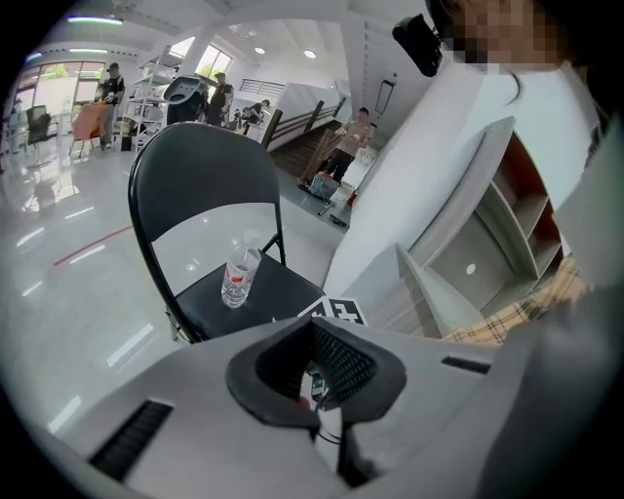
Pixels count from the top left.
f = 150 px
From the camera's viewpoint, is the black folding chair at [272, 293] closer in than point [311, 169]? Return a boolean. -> true
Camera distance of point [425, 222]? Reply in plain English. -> Relative to the camera, point [425, 222] sits at a depth of 44.5 centimetres.
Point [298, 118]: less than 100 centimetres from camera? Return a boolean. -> false
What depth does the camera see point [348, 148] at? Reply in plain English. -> In camera coordinates, point [348, 148] has a depth of 239.9 centimetres.
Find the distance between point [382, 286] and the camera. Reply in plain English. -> The distance between the lens and point [382, 286] is 55.2 centimetres.
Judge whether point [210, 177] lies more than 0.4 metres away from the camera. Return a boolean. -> false
